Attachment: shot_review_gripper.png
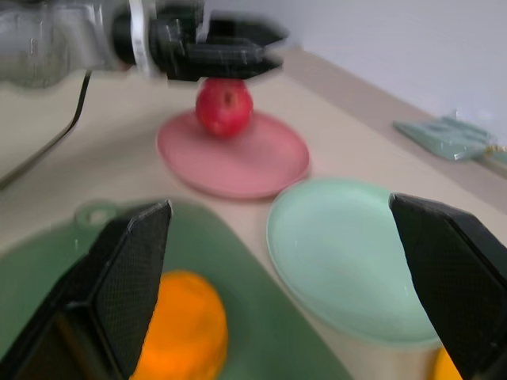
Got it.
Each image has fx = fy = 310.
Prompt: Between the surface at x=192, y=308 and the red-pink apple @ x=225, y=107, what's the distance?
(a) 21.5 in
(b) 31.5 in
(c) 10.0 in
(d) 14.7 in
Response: (c) 10.0 in

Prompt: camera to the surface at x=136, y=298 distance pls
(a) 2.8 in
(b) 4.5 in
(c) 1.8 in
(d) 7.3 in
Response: (a) 2.8 in

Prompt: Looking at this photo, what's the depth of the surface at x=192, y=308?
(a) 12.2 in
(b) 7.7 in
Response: (b) 7.7 in

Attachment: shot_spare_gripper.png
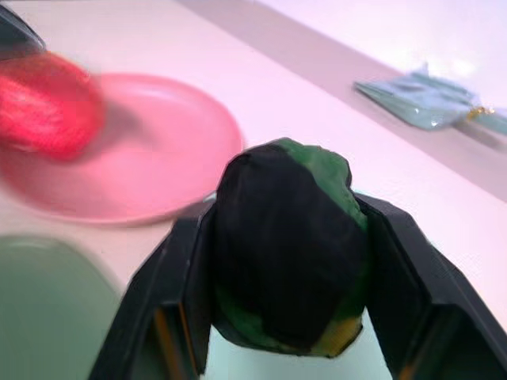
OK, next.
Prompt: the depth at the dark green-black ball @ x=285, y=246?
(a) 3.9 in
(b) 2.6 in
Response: (b) 2.6 in

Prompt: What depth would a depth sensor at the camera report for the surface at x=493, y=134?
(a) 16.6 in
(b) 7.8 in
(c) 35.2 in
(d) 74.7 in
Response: (a) 16.6 in

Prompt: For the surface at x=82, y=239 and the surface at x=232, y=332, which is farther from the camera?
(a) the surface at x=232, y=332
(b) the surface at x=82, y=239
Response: (b) the surface at x=82, y=239

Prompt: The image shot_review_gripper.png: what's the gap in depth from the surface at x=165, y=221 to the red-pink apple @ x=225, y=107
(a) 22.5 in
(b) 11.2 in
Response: (b) 11.2 in

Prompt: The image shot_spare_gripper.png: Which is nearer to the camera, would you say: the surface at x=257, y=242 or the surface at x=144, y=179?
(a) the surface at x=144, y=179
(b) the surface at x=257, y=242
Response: (b) the surface at x=257, y=242

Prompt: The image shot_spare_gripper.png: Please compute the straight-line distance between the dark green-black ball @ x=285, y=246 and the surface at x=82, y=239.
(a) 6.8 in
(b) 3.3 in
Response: (a) 6.8 in

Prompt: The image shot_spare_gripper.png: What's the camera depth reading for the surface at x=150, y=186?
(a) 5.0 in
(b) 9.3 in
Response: (b) 9.3 in

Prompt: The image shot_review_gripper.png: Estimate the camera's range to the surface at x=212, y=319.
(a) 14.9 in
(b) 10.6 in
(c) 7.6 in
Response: (c) 7.6 in

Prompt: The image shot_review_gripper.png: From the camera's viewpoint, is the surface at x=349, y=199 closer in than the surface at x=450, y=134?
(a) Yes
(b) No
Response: (a) Yes

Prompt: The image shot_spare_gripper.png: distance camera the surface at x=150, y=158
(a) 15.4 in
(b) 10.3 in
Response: (b) 10.3 in

